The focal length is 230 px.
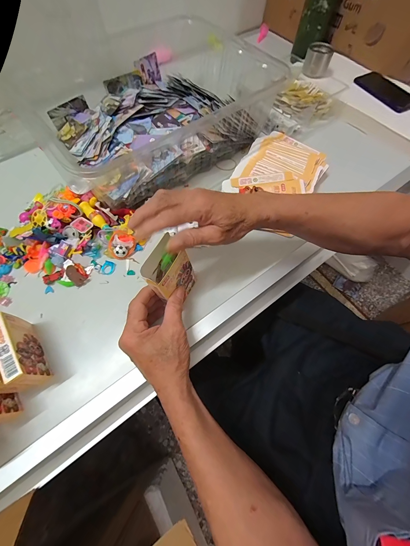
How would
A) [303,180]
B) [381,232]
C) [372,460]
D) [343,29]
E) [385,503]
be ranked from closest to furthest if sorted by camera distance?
[385,503] < [372,460] < [381,232] < [303,180] < [343,29]

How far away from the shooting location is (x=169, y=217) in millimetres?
266

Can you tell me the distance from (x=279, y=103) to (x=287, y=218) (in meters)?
0.498

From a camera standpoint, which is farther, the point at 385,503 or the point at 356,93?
the point at 356,93

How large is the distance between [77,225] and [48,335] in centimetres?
18.8

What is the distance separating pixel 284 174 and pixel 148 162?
0.830ft

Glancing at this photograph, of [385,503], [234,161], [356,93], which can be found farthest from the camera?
[356,93]

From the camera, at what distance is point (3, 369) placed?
0.270 metres

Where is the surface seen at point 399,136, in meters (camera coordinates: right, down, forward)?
(0.451, -0.317, 0.541)

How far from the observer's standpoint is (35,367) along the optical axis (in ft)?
0.972

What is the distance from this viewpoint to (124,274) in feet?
1.299

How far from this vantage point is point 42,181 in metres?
0.501

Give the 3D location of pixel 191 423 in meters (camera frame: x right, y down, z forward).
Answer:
(-0.015, 0.170, 0.262)

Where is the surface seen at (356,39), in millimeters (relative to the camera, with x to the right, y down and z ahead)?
(455, -704, 700)

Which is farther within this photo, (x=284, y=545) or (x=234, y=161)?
(x=234, y=161)

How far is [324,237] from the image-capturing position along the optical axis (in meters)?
0.325

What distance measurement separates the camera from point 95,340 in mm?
355

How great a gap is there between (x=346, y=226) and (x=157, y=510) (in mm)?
742

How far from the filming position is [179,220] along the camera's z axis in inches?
10.47

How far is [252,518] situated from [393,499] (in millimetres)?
126

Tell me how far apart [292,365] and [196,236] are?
30.9 cm

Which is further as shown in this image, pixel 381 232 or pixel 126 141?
pixel 126 141

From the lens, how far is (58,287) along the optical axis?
381 mm
